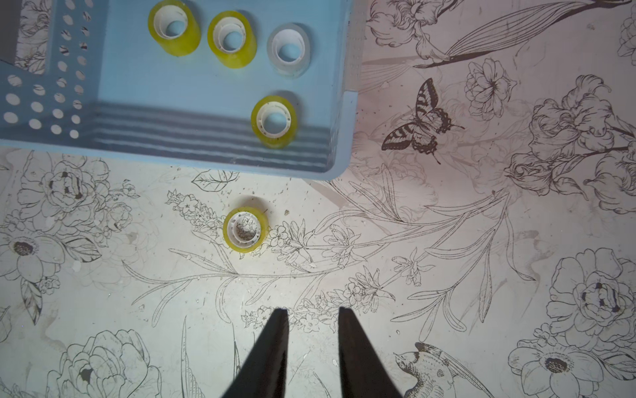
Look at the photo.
Compute the lateral displacement of the yellow tape roll at (246, 226) from the center of the fingertips. Give it in cm.
left 7.8 cm

Which way and how far, on each of its three axes, should the hand travel to reach the whitish tape roll at (288, 33), in cm?
left 2.9 cm; up 12.6 cm; forward 22.6 cm

Still short of the yellow tape roll at (246, 226) after the jaws advance 40 cm straight ahead? Answer yes or no.
no

